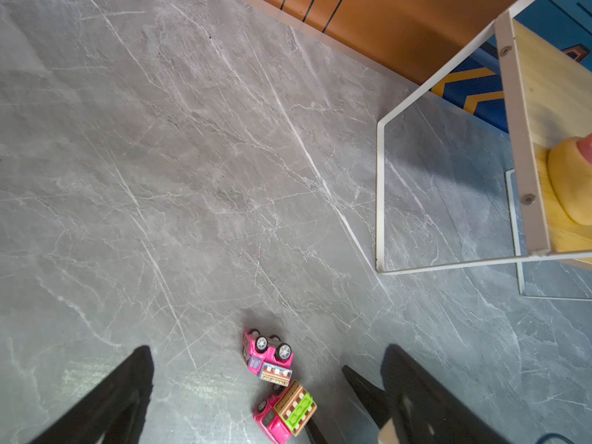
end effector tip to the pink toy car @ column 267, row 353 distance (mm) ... 142
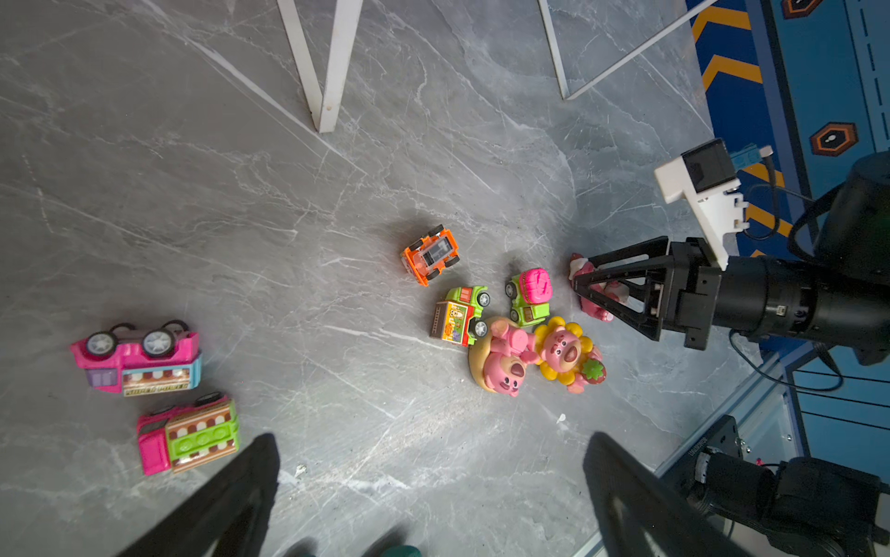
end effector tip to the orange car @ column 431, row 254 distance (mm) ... 156
